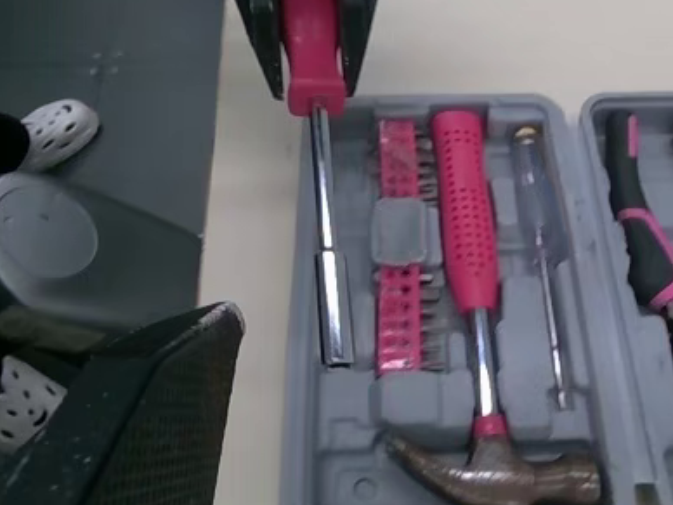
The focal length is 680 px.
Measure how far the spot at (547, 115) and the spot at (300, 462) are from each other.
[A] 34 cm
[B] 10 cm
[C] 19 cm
C
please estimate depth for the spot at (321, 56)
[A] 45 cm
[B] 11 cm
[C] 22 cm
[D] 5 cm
C
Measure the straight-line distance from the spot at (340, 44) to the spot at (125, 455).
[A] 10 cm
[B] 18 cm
B
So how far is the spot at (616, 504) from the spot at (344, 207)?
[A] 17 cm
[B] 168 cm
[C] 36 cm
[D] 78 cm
A
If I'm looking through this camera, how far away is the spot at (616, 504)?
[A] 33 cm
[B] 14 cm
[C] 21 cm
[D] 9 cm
C
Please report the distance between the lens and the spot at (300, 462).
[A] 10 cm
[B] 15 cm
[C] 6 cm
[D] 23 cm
D
